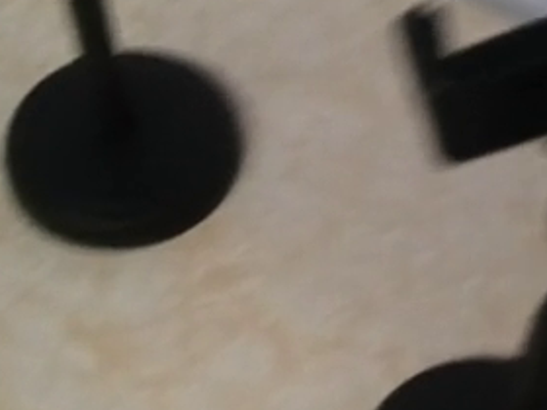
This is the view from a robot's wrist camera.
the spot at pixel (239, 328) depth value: 41.7 cm
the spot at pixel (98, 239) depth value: 43.9 cm
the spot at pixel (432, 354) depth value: 40.6 cm
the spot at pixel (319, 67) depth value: 50.2 cm
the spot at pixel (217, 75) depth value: 50.2 cm
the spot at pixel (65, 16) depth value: 53.2 cm
